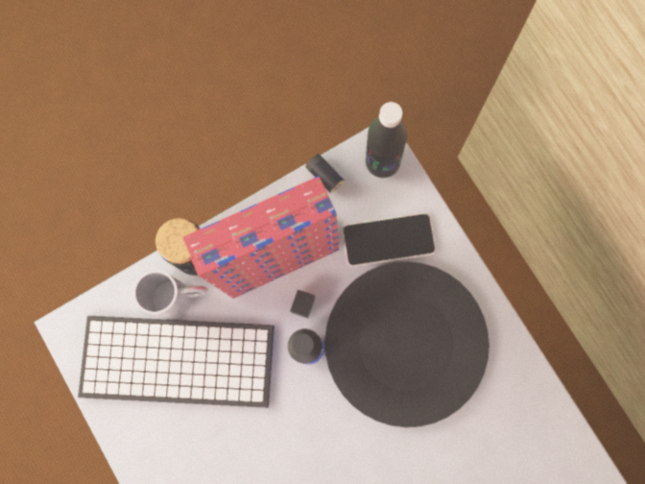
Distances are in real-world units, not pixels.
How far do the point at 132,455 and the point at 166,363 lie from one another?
0.152 metres

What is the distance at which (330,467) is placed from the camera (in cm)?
115.1

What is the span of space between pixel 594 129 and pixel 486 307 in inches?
13.84

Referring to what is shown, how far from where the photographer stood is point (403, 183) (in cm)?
122.8

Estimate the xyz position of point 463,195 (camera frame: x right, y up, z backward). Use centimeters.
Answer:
(38.2, 12.6, -198.5)

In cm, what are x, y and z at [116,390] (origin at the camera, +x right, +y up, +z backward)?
(-32.3, -23.3, -116.6)

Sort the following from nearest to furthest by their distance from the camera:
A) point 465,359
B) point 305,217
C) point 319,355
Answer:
point 305,217 → point 319,355 → point 465,359

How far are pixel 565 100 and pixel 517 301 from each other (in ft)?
2.595

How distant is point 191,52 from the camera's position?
2.085 m

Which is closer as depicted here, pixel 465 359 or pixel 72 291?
pixel 465 359

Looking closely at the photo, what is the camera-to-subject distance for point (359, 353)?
1.176 m

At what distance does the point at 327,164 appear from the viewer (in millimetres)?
1209

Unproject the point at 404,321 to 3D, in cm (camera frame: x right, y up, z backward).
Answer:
(13.2, -12.8, -118.3)

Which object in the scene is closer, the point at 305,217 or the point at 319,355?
the point at 305,217

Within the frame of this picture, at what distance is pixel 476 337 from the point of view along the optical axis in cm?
116.6

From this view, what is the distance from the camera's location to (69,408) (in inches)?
75.59

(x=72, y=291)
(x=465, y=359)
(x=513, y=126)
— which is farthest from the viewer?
(x=72, y=291)

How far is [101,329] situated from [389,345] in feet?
1.512

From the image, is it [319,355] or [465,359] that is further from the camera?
[465,359]

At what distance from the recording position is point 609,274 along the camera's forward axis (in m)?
1.482

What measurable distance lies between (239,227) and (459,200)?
3.795ft

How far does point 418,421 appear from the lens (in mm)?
1145

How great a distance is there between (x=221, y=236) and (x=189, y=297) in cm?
27.6
